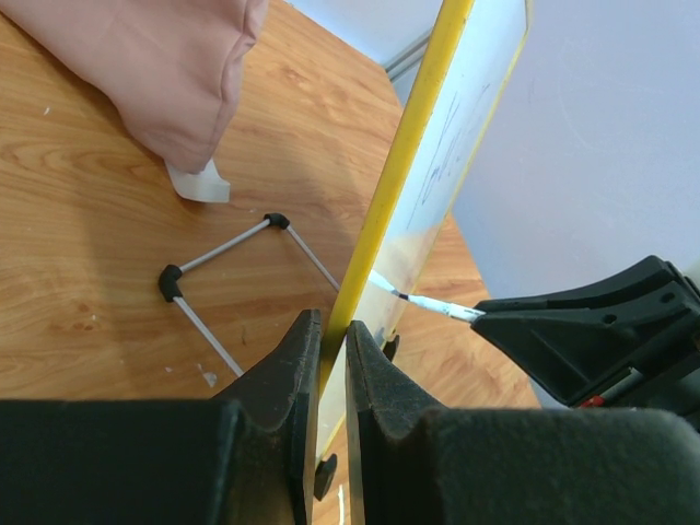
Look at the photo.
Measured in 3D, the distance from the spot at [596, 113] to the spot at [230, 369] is 75.3 centimetres.
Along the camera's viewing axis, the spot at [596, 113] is 78.8 centimetres out.
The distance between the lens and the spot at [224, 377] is 30.1 centimetres.
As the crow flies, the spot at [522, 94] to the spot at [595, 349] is 67.3 centimetres.
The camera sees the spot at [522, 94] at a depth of 84.7 centimetres.
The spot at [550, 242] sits 82.3 centimetres from the camera.
